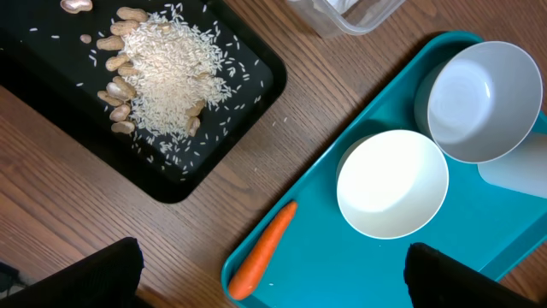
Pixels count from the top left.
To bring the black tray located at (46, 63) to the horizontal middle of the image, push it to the right.
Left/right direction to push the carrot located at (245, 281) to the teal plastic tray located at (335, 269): right.
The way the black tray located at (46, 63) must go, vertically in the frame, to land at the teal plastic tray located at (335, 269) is down.
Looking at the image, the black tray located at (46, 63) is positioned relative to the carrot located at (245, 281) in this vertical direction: up.
